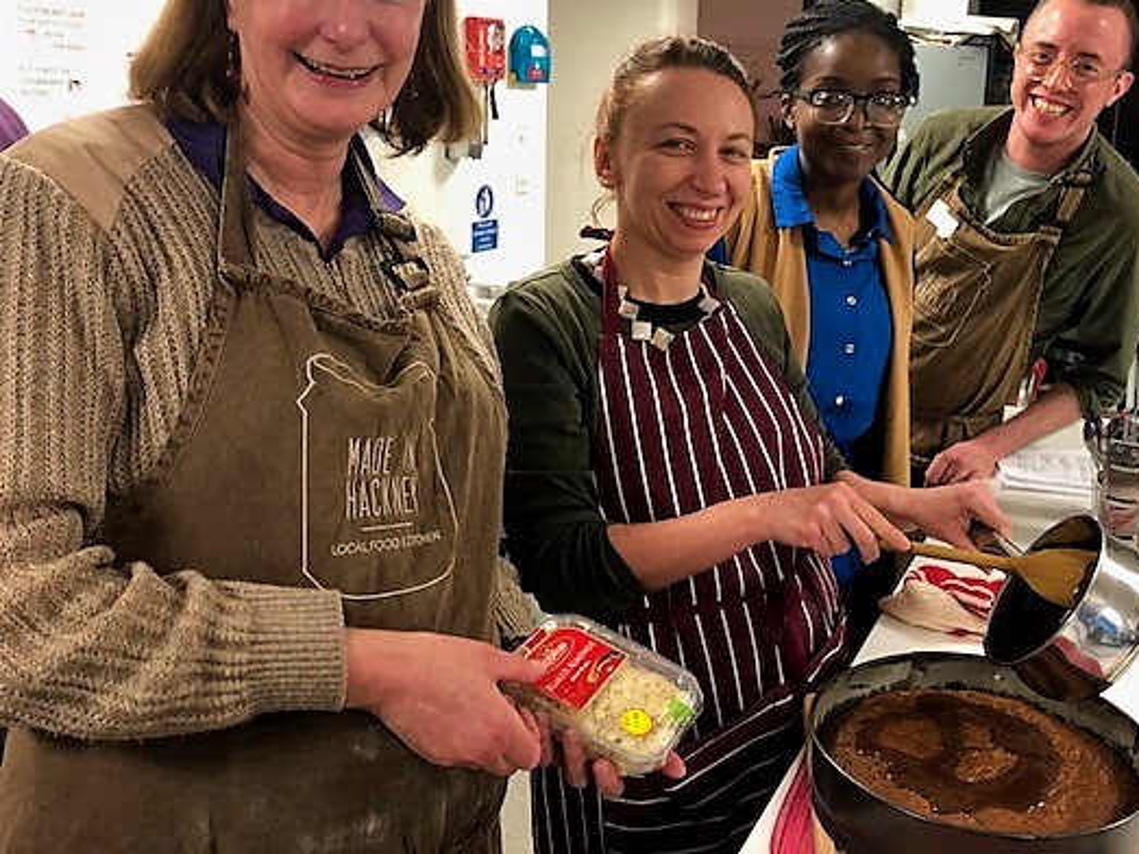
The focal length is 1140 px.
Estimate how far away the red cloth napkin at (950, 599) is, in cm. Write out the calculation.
Edge pixels: (881, 601), (986, 627)
Physical size ≈ 14.2 cm
Size in the image = √((986 − 881)² + (627 − 601)²) = 108 px
Depth = focal length × physical size / size in the image = 1140 × 14.2 / 108 = 149.9 cm
